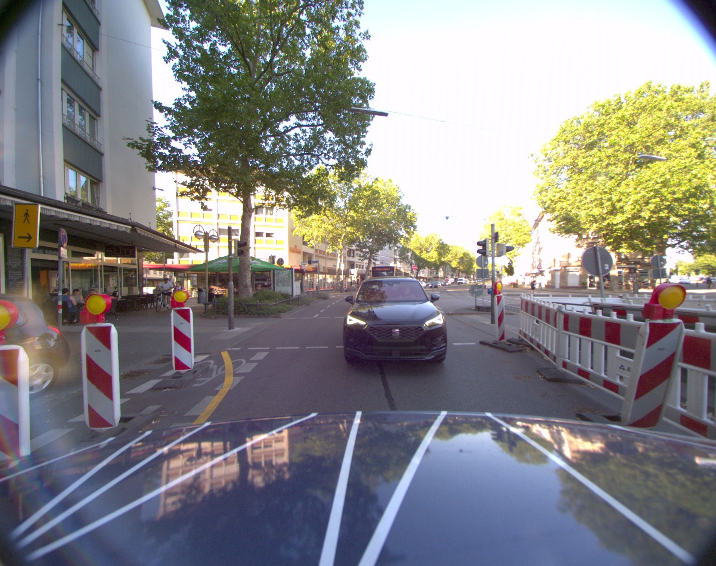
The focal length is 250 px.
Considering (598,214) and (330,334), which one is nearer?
(330,334)

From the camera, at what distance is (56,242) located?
562 cm

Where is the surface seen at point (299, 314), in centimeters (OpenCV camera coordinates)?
(-300, 142, 1263)

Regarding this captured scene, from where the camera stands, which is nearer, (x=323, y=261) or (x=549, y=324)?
(x=549, y=324)

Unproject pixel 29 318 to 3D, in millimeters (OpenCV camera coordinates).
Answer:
(-4665, 466, 3550)

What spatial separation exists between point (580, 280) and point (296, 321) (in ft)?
159

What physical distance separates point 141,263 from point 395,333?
19138mm

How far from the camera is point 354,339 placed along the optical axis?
4.00 meters

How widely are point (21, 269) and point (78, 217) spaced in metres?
3.54

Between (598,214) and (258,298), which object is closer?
(258,298)

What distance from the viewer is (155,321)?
35.4 feet

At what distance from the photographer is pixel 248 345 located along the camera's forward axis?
6862 millimetres

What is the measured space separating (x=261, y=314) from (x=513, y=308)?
927cm

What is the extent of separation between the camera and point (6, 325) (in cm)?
329

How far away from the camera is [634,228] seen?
27.5 metres

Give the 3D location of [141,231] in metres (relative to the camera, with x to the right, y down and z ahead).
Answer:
(-8.30, -2.08, 9.59)

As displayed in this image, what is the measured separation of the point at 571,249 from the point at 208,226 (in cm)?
5395

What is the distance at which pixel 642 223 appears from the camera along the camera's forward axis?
80.0 feet

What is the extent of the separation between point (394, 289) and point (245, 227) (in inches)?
400

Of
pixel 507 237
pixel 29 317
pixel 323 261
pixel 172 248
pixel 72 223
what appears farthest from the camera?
pixel 507 237

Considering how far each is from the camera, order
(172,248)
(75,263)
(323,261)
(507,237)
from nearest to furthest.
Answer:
(75,263) < (172,248) < (323,261) < (507,237)

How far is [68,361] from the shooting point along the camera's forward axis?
2.34 meters

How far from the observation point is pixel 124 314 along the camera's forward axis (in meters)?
12.7
